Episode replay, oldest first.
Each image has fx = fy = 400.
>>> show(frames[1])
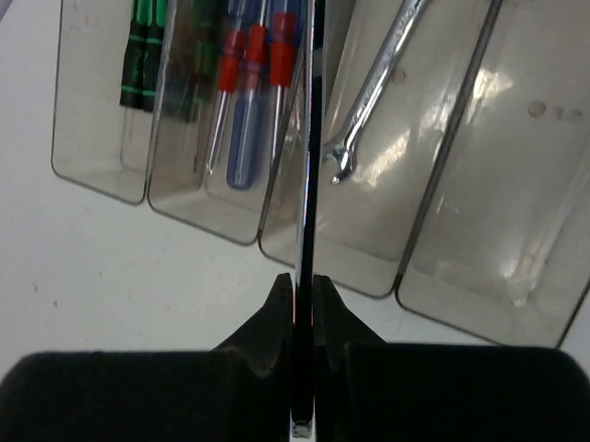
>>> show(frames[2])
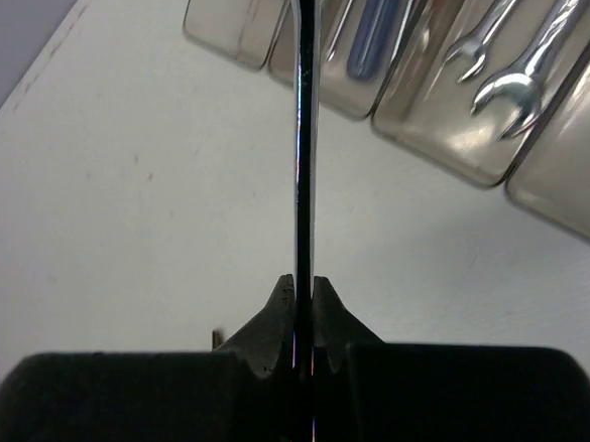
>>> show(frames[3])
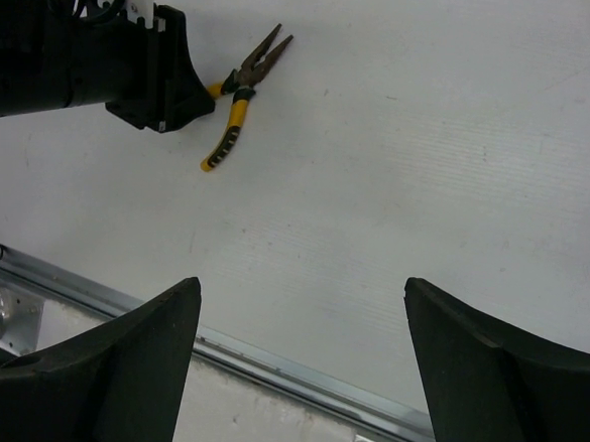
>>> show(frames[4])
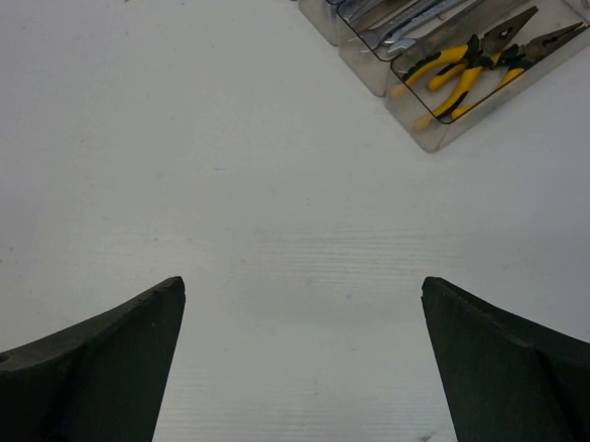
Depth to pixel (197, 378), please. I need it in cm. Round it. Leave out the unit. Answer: 36
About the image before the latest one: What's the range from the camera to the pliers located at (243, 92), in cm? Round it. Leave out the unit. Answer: 40
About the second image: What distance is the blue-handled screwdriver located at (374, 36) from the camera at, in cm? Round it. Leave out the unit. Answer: 26
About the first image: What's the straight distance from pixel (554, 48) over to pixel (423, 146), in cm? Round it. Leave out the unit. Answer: 8
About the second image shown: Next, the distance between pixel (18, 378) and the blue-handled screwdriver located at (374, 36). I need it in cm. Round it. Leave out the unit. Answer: 28
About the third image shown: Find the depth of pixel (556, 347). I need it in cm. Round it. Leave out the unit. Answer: 8
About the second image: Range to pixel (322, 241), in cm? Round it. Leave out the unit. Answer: 32
